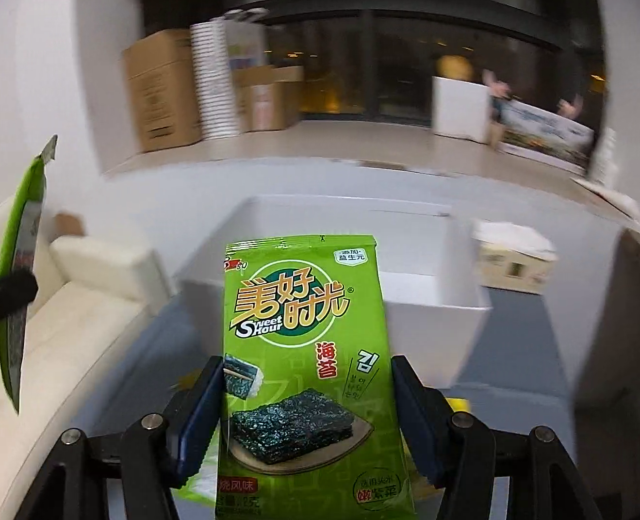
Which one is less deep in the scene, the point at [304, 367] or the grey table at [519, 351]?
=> the point at [304, 367]
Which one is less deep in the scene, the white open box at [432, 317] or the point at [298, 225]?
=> the white open box at [432, 317]
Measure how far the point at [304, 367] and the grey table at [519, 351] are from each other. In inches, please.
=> approximately 13.4 in
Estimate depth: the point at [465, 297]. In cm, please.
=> approximately 26.1 cm
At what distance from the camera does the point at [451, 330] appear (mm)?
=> approximately 239 mm
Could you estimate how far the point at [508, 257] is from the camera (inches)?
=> approximately 14.6 in
